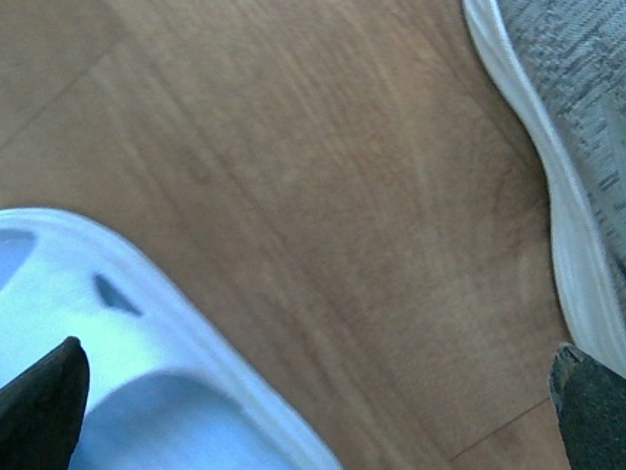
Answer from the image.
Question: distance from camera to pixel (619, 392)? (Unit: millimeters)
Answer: 88 mm

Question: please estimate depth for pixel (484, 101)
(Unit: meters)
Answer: 0.240 m

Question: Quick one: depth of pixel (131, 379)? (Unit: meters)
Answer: 0.212 m

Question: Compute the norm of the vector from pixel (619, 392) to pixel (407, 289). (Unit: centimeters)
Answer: 16.3 cm

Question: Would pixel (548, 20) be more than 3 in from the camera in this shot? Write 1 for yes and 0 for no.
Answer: 1

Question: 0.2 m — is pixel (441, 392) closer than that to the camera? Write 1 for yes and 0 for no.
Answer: 0

